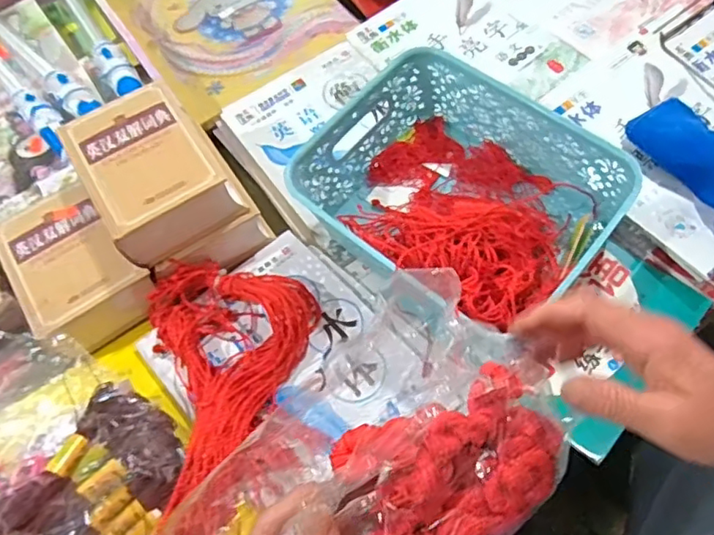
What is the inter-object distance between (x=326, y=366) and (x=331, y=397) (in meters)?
0.030

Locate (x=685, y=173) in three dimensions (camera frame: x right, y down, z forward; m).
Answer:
(0.314, -0.090, 0.516)

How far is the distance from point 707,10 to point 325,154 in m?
0.500

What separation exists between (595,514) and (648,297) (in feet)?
1.930

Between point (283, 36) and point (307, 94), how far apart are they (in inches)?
4.27

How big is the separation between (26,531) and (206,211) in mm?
279

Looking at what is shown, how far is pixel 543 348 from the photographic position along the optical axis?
1.166ft

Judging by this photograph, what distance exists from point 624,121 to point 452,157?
0.183 meters

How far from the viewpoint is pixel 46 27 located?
2.695 ft

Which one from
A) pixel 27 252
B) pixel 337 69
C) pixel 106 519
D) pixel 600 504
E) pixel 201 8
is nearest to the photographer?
pixel 106 519

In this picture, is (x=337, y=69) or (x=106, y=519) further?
(x=337, y=69)

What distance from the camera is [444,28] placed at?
0.708 metres

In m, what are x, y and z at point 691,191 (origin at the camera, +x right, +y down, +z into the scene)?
(0.318, -0.072, 0.512)

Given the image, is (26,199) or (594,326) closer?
(594,326)

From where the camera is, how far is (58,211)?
0.625m

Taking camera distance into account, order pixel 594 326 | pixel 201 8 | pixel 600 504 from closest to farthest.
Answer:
pixel 594 326 < pixel 201 8 < pixel 600 504

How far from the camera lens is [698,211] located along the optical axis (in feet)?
1.661

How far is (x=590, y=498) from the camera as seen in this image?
3.118 feet

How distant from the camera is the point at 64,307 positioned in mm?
571

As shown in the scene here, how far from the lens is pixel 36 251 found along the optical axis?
60.5 centimetres

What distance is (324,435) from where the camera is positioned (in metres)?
0.525

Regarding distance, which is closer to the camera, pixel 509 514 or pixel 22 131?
pixel 509 514

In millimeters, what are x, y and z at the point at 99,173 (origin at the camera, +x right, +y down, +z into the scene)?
(-223, -84, 560)
